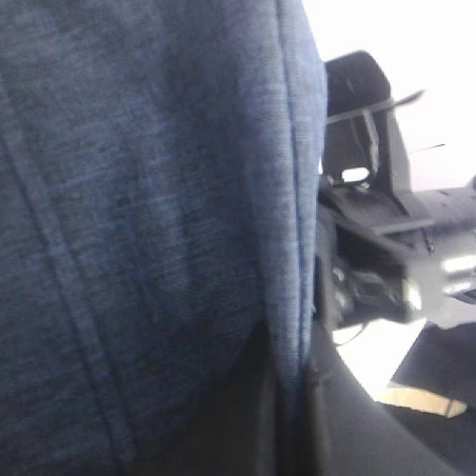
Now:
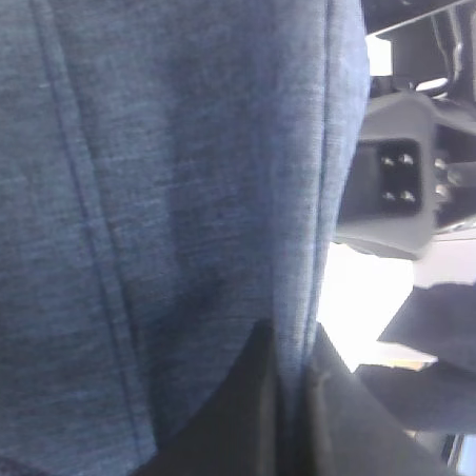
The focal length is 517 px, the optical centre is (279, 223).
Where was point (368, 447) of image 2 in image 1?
on the gripper
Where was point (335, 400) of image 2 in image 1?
on the gripper
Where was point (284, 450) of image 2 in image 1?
on the gripper
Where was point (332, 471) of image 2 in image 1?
on the gripper
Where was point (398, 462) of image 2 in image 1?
on the gripper
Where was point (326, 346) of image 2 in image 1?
on the gripper
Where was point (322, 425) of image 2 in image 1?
on the gripper
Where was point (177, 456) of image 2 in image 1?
on the gripper
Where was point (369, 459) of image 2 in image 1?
on the gripper
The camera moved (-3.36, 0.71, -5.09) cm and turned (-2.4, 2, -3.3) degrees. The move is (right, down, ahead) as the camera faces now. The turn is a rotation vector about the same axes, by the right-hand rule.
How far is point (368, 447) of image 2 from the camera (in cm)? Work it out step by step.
In image 1: it moves with the camera, so can't triangulate
Depth ≈ 7.1 cm
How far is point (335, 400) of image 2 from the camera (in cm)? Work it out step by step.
In image 1: it moves with the camera, so can't triangulate
Depth ≈ 8.3 cm
